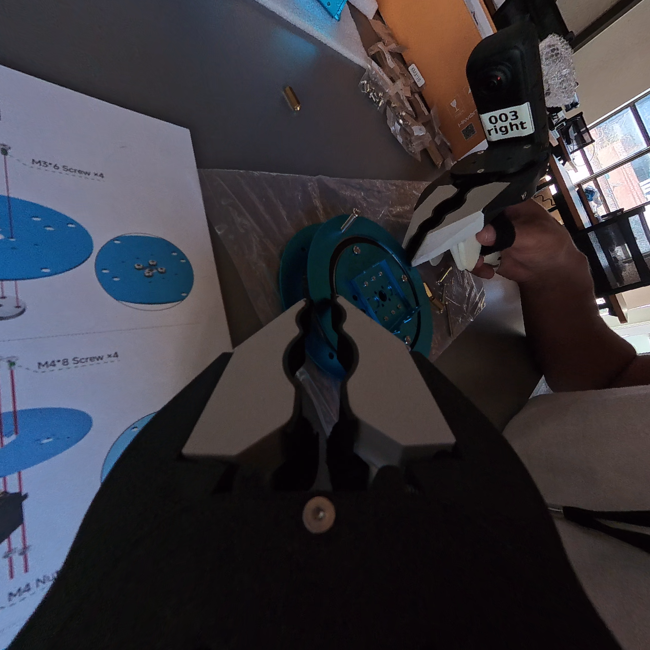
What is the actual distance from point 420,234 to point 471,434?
199mm

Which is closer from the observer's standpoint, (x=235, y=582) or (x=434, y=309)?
(x=235, y=582)

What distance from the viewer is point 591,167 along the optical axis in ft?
14.23

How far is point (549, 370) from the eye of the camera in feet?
1.32

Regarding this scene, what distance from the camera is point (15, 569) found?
0.08m

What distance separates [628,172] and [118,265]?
21.448 ft

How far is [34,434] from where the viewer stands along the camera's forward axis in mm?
87

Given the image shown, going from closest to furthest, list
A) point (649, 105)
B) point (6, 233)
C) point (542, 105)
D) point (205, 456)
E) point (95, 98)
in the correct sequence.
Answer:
point (205, 456) < point (6, 233) < point (95, 98) < point (542, 105) < point (649, 105)

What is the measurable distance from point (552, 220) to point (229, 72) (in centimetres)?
31.0

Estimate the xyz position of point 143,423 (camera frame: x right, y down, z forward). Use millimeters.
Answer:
(-70, 38, 105)

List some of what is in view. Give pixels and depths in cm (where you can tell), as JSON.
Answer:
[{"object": "blue bracket", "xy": [380, 295], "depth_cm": 19.0}, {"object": "printed instruction sheet", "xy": [105, 211], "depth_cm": 11.6}, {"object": "lone brass standoff", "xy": [291, 99], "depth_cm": 21.0}, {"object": "orange box", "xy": [432, 70], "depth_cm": 39.1}, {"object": "clear plastic bag", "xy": [253, 211]}]

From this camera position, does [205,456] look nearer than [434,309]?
Yes

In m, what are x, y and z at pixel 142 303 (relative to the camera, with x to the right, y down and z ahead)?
(-0.077, -0.009, 0.115)

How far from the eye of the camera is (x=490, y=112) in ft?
0.78

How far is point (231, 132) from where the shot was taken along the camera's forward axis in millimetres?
170

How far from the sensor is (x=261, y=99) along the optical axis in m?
0.20

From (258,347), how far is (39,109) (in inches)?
5.24

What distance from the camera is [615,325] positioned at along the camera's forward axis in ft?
14.16
